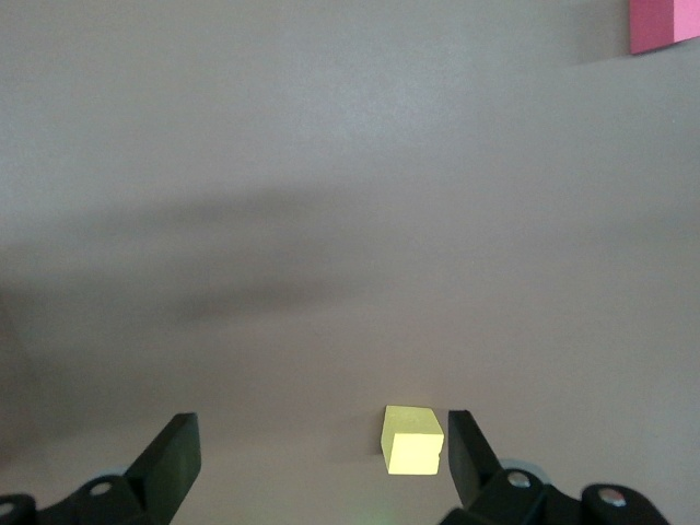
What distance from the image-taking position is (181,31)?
0.420 m

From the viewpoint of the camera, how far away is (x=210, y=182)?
46.2 centimetres

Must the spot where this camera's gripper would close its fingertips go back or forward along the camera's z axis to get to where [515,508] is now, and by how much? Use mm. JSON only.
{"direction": "back", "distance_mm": 69}

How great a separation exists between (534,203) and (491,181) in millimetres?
61

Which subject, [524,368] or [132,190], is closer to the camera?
[132,190]

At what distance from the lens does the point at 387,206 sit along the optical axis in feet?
1.593

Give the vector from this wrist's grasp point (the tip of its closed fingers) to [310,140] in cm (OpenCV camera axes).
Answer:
(-3.5, -19.4, 29.5)

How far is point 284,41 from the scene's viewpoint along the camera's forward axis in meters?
0.431

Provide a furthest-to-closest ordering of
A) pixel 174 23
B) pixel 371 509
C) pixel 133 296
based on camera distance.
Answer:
pixel 371 509 > pixel 133 296 > pixel 174 23

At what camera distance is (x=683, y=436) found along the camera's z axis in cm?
61.5

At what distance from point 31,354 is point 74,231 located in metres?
0.165

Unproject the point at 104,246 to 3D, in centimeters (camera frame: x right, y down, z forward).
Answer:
(-27.7, -2.0, 46.9)

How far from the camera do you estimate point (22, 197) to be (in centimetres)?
44.8

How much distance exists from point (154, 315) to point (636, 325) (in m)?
0.612

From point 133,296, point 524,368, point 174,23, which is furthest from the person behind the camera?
point 524,368

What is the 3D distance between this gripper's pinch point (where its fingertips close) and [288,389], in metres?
0.394

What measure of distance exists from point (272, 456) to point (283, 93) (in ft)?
1.491

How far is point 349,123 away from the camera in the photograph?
45.8cm

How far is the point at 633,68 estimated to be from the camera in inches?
18.38

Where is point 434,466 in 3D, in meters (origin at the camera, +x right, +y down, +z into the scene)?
(0.102, 0.251, 0.521)

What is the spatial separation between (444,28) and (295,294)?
333 millimetres

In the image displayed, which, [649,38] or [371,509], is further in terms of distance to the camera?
[371,509]

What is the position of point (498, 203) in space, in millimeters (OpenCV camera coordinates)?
(171, -71, 496)

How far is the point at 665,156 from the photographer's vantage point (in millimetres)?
497

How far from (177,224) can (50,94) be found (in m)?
0.175

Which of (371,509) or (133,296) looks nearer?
(133,296)

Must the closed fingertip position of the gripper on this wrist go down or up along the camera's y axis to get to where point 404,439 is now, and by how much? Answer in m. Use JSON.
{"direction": "down", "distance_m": 0.151}
